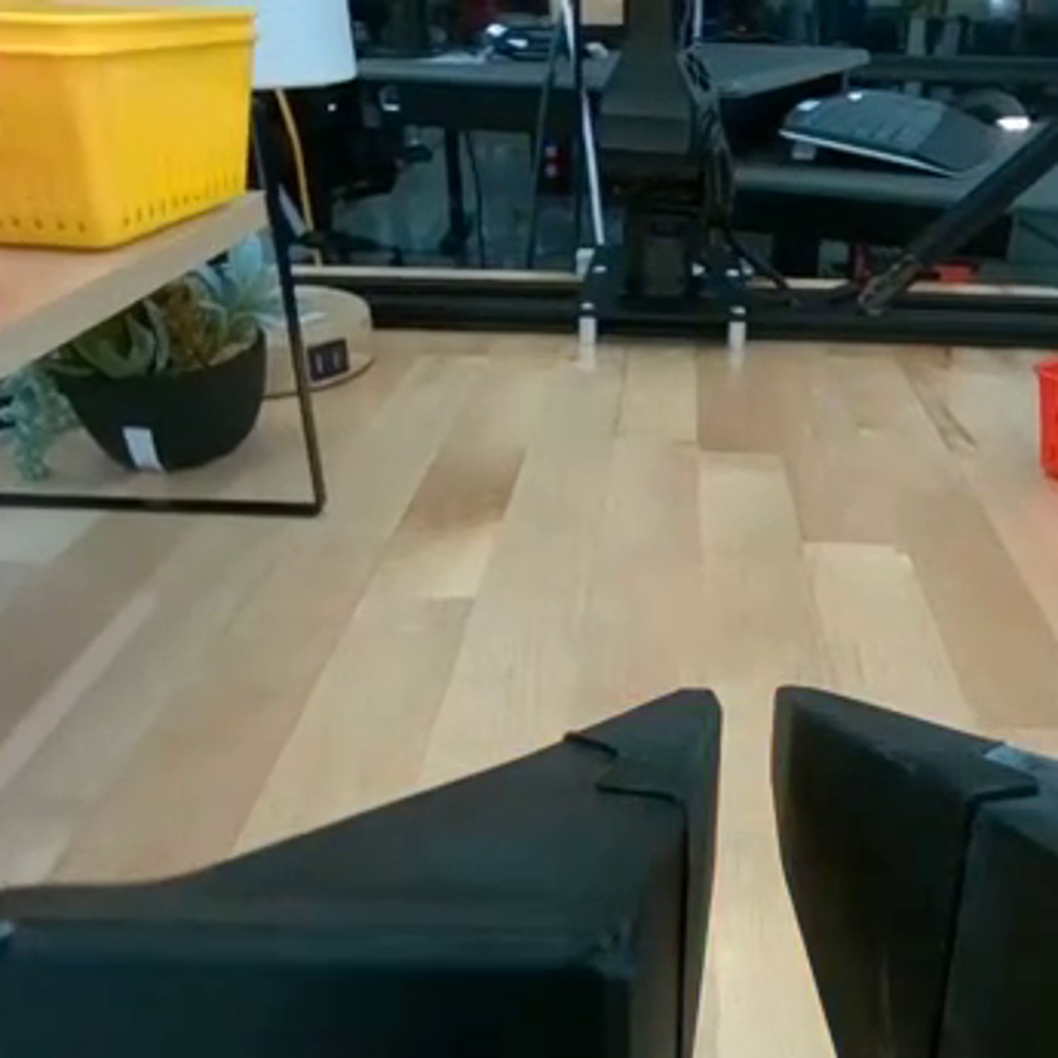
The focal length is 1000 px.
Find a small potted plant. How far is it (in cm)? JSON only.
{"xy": [161, 378], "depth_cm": 49.2}
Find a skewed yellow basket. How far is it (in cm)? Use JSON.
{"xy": [118, 81], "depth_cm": 29.6}
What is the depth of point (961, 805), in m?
0.064
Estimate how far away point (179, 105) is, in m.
0.328
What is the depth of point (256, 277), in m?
0.543
